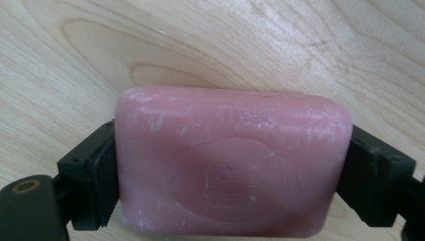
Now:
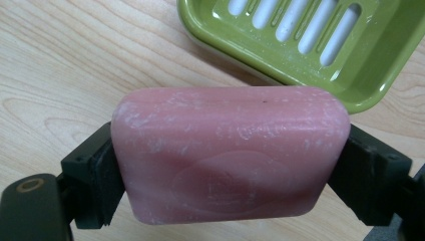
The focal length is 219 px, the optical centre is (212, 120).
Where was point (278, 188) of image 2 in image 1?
moved
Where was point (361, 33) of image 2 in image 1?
out of view
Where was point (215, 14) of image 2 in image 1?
out of view
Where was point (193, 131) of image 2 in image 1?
moved
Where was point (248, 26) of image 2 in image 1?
out of view
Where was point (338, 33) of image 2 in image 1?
out of view
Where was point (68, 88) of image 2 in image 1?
[184, 10]
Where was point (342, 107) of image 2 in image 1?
moved
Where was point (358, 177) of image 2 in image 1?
on the gripper
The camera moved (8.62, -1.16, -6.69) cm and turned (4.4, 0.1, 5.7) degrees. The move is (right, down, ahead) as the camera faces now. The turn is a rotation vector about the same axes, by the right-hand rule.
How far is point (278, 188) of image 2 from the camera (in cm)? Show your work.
Same point in image 1: it moved, so can't triangulate
Depth ≈ 7.3 cm
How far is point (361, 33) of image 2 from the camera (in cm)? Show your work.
Same point in image 1: out of view, so can't triangulate
Depth ≈ 14.0 cm
